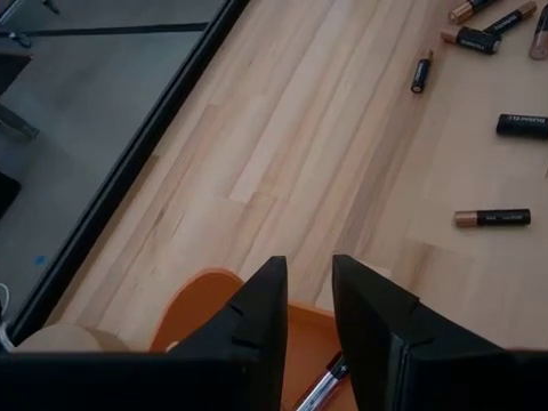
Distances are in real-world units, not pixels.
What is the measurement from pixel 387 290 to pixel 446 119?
256 mm

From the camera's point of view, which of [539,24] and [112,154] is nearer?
[539,24]

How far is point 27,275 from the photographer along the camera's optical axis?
1.72 metres

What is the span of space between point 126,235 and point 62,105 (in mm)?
2484

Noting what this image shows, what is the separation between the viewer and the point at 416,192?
0.902 ft

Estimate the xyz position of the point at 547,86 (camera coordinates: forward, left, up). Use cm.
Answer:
(27.4, -20.3, 8.9)

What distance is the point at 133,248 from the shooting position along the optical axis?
1.188ft

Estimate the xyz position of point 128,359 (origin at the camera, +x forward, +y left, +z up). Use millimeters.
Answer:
(35, 14, -15)

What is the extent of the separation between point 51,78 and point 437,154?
310.8cm

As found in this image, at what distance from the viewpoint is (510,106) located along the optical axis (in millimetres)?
277

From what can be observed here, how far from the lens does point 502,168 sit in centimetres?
25.8

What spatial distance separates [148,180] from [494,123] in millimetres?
328

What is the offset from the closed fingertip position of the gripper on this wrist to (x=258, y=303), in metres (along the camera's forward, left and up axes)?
(-0.035, 0.012, 0.000)

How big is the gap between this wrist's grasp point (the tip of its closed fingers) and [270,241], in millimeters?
195

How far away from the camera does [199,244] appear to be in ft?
1.09

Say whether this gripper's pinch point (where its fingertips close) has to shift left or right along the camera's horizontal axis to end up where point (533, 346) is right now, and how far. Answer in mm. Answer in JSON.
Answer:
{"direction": "right", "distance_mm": 136}

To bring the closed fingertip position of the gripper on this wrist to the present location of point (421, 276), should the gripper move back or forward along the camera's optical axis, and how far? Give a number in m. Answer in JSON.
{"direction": "forward", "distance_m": 0.135}

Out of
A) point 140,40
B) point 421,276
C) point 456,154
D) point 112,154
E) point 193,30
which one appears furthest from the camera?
point 140,40

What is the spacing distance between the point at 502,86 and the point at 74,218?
189.0 cm

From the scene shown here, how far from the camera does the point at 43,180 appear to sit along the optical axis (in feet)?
6.75

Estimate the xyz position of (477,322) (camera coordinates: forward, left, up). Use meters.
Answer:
(0.220, -0.122, -0.070)

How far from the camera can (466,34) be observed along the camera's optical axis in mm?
311

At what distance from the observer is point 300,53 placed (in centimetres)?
40.3

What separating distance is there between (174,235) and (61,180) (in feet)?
6.45

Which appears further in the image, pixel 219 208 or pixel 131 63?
pixel 131 63

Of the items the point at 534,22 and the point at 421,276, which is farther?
the point at 534,22

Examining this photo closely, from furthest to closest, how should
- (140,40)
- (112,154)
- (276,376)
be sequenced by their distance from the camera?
1. (140,40)
2. (112,154)
3. (276,376)
